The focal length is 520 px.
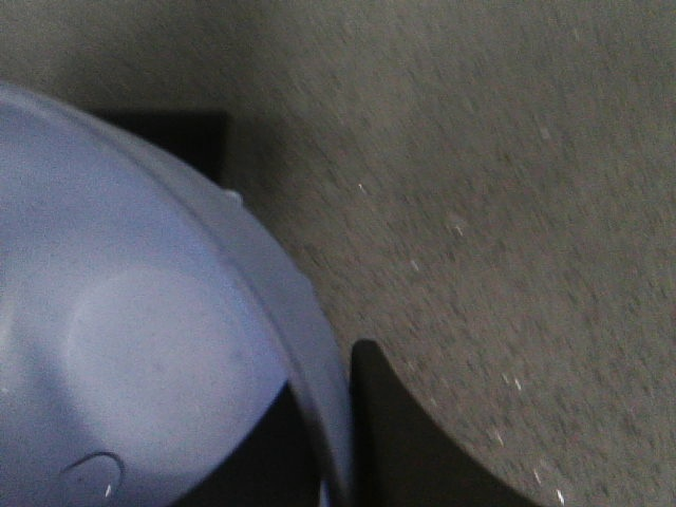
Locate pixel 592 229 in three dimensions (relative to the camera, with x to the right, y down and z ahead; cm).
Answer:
(15.6, -0.8, 32.5)

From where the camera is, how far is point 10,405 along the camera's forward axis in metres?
0.15

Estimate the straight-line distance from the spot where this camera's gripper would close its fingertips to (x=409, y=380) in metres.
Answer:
0.21

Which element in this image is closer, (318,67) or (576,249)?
(576,249)

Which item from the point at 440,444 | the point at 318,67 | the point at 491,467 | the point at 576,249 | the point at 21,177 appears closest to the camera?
the point at 440,444

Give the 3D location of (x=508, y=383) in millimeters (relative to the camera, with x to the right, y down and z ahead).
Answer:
(99, 84, 308)

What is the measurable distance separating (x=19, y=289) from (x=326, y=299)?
20.0 cm

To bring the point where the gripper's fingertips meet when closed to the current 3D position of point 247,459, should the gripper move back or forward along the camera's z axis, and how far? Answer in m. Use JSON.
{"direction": "back", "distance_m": 0.045}

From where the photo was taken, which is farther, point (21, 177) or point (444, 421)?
point (444, 421)

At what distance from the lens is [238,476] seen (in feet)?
0.22

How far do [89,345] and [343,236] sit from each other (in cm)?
20.7

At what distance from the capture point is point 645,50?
0.35 meters

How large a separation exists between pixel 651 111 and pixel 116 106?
0.36 meters

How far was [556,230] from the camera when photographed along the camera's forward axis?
32.7 centimetres

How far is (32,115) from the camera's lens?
0.10m

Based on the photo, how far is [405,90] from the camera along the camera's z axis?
1.177 ft

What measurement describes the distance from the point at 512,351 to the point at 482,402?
0.04 m

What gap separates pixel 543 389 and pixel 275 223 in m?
0.19

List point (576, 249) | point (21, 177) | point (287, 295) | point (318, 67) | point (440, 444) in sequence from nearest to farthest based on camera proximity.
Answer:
1. point (440, 444)
2. point (287, 295)
3. point (21, 177)
4. point (576, 249)
5. point (318, 67)

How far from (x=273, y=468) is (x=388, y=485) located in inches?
0.62

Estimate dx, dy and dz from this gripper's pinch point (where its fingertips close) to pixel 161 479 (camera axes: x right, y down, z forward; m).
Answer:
(-0.049, 0.031, 0.021)

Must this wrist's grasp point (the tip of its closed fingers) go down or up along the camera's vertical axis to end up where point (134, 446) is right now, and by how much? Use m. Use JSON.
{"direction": "down", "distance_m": 0.023}

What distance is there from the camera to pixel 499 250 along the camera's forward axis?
32.7cm

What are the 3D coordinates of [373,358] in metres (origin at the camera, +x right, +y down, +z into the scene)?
(0.006, 0.024, 0.105)

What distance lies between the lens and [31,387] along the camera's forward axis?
0.15 metres

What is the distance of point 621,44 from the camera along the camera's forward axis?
352 millimetres

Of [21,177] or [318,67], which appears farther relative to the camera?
[318,67]
